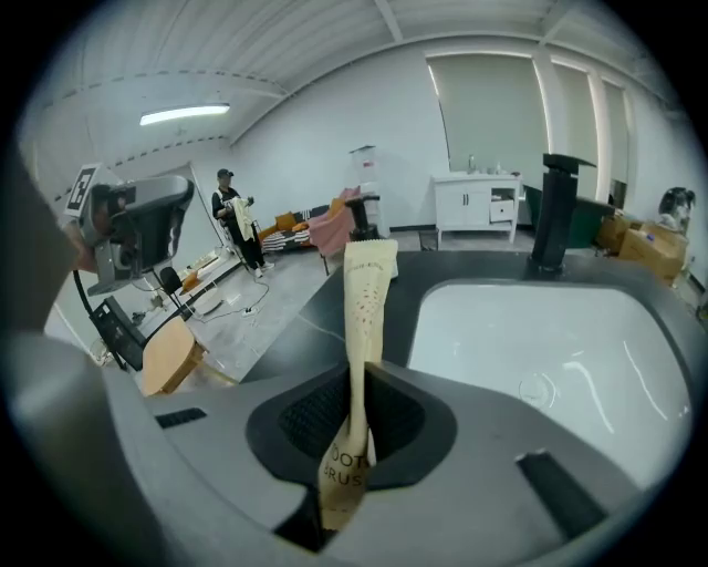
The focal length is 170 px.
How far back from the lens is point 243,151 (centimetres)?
Maybe 271.2 cm.
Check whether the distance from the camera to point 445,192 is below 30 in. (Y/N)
N.
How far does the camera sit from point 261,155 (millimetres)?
It's about 2657 mm away.
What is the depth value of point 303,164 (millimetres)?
Maybe 2519 mm.
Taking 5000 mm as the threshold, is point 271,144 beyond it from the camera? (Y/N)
N.
